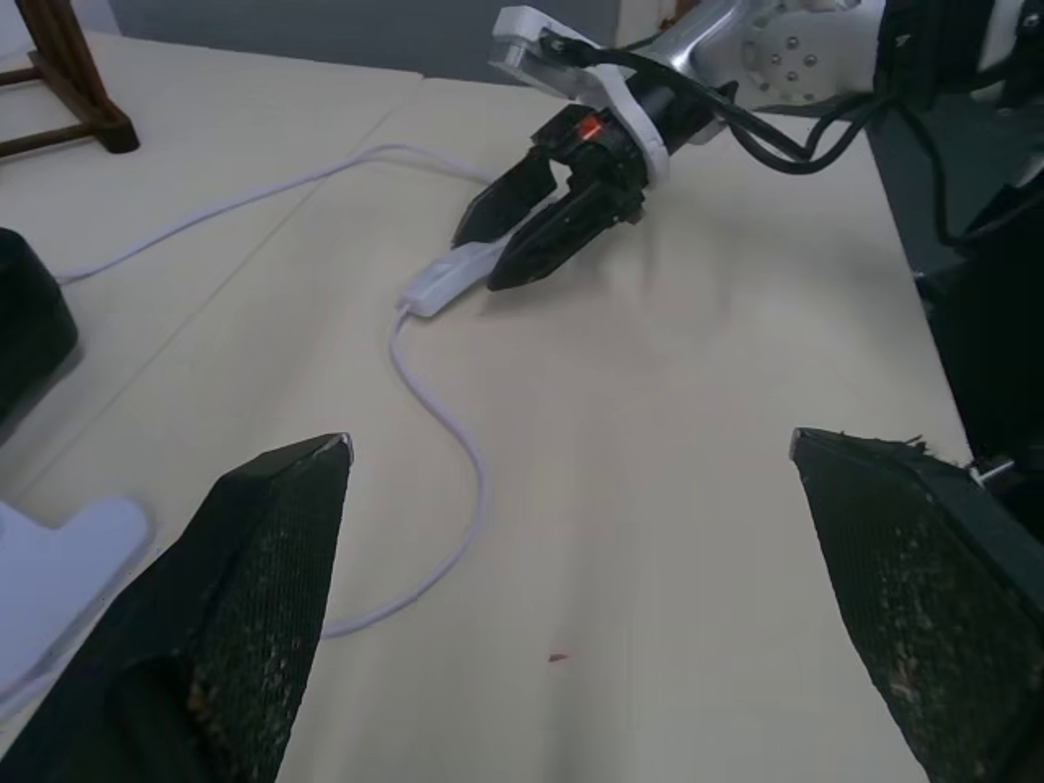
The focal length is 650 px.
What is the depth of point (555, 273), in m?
0.376
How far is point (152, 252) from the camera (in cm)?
38.0
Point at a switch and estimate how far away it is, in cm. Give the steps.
Pixel: (439, 286)
Endpoints: (401, 312), (508, 234)
Span in pixels = √((508 - 401)² + (312 - 234)²) = 132 px
True span ≈ 7.5 cm
Depth = focal length · true span / span in pixels = 650 · 7.5 / 132 = 36.9 cm
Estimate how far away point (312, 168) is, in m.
0.456
